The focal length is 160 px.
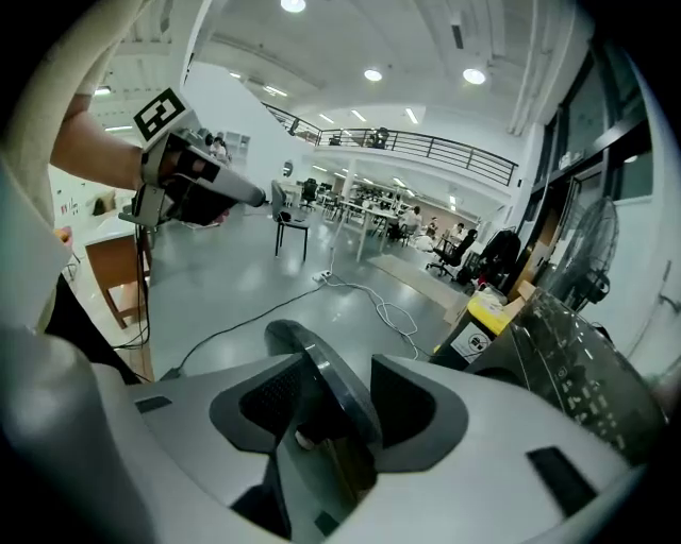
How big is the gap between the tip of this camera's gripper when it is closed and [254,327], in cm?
97.8

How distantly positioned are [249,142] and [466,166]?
5.918m

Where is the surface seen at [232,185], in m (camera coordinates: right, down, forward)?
(-0.110, -0.096, 0.139)

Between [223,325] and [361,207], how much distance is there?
2072mm

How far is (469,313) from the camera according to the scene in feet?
2.557

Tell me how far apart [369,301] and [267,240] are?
1593 millimetres

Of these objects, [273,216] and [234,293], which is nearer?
[234,293]

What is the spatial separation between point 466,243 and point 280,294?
3.353 m

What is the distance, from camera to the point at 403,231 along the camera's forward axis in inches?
165.25

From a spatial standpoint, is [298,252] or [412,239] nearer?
[298,252]

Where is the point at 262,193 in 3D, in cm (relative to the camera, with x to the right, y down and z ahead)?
(-8.6, -9.6, 16.5)

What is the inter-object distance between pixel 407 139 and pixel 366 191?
2.258m

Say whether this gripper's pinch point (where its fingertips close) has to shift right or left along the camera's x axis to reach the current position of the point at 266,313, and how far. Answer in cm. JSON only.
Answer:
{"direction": "left", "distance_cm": 47.1}

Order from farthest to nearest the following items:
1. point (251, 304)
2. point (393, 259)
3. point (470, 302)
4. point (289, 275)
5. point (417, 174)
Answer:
point (417, 174) > point (393, 259) > point (289, 275) > point (251, 304) > point (470, 302)

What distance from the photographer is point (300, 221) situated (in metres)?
1.768

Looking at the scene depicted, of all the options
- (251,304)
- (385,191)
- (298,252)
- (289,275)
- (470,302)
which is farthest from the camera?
(385,191)

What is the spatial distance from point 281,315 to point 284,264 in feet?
2.491

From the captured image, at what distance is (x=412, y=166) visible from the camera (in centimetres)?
418.9

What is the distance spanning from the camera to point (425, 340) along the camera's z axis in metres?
1.217

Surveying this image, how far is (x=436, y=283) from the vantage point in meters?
2.552

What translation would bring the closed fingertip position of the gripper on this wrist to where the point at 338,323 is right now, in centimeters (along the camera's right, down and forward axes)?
(2.3, 29.5, 105.2)

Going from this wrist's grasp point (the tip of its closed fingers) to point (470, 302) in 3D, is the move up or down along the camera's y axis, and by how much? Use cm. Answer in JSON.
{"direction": "down", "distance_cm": 11.4}

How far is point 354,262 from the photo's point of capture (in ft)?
7.334

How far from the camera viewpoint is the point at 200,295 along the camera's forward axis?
0.955m

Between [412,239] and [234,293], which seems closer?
[234,293]

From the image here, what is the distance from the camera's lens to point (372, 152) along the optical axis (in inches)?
183.32

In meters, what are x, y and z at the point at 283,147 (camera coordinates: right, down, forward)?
(-1.653, -4.036, 4.093)
